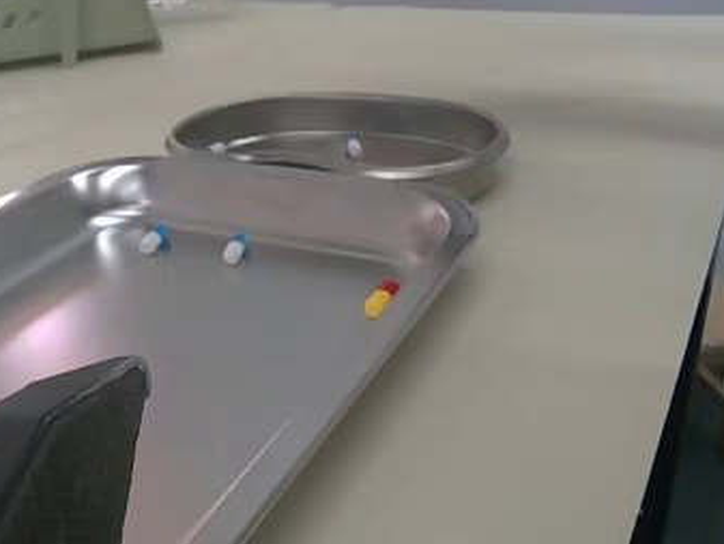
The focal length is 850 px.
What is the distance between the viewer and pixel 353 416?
0.246 meters

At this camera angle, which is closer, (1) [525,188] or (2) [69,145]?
(1) [525,188]

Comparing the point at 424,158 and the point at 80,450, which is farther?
the point at 424,158

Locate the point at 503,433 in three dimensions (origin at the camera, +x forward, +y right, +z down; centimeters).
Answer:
(23.7, 4.0, 4.6)

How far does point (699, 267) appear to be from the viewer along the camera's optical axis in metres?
0.320

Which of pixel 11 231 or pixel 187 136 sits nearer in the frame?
pixel 11 231

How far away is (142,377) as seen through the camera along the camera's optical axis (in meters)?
0.100

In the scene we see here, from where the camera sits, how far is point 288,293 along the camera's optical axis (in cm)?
31.7

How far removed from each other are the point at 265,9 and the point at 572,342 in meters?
0.628

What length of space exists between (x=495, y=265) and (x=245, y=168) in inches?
4.73

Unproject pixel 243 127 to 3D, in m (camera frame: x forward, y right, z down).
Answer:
(0.474, -0.065, -0.080)

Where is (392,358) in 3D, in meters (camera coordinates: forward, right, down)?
(0.272, 0.010, 0.028)

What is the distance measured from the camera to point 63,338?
301 millimetres

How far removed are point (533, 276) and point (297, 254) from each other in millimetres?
95

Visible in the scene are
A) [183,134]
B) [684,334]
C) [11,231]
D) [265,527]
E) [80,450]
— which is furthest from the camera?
[183,134]

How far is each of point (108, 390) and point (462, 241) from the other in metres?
0.224

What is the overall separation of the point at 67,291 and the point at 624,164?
0.265 meters

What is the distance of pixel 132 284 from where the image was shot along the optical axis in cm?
33.1

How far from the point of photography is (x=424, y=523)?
20.7 cm

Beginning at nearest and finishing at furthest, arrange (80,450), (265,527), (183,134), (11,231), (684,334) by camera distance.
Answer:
(80,450), (265,527), (684,334), (11,231), (183,134)

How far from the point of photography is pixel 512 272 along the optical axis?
32.0 cm

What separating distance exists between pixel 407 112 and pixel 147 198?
0.147m

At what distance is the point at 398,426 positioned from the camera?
0.790ft
